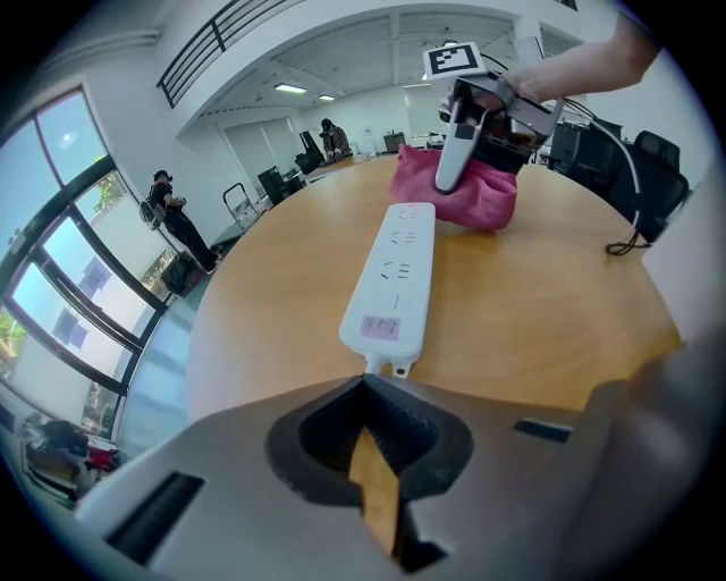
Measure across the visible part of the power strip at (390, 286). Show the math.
Physical size ≈ 5.3 cm
Edge pixels: (358, 282), (429, 292)
Size in the image = √((429 − 358)² + (292 − 282)²) = 72 px
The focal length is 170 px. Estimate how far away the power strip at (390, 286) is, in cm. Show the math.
Distance from the camera = focal length × physical size ÷ size in the image = 170 × 5.3 ÷ 72 = 12.5 cm
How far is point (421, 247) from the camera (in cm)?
13.7
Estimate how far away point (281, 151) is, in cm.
395.4
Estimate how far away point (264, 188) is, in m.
3.53
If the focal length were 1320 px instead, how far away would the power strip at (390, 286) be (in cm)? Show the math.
Distance from the camera = focal length × physical size ÷ size in the image = 1320 × 5.3 ÷ 72 = 97.2 cm
